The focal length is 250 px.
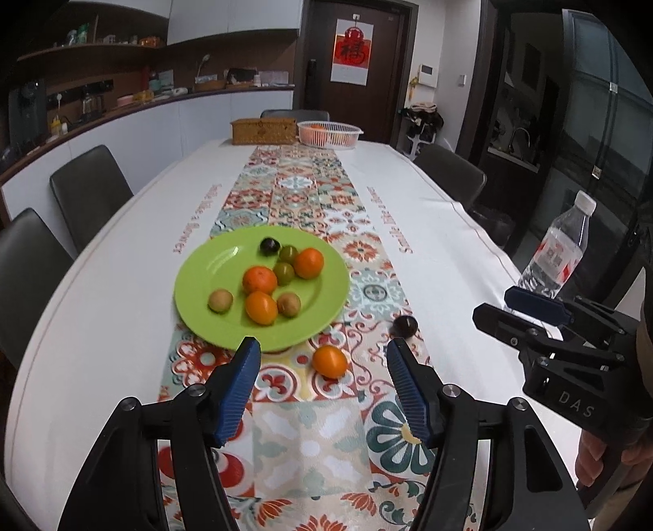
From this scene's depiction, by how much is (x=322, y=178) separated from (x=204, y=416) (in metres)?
0.629

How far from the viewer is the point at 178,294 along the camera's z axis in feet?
0.869

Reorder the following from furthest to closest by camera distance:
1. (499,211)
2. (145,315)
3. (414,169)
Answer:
(499,211) → (414,169) → (145,315)

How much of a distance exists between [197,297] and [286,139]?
2.680 ft

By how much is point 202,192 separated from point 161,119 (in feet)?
4.383

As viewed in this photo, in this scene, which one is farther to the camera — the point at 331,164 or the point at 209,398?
the point at 331,164

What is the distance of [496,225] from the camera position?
1.820 m

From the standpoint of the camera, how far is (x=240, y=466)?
0.522 ft

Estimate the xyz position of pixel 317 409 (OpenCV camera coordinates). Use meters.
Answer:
(-0.006, 0.121, 0.208)

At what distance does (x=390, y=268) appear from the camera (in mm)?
367

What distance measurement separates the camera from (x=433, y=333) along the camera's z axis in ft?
0.929

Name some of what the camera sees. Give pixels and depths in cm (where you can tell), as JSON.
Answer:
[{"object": "long table", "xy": [123, 286], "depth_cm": 28.7}, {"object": "woven box", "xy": [263, 131], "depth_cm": 83.5}, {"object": "red paper", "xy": [351, 53]}, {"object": "bright runner", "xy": [302, 192], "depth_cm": 53.6}]

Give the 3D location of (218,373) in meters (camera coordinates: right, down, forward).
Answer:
(-0.041, 0.037, 0.087)

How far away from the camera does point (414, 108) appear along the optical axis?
65.88 inches

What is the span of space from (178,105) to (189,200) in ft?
5.378

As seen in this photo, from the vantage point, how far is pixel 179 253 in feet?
1.152

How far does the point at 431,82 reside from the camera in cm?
159.8

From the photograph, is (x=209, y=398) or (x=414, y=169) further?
(x=414, y=169)
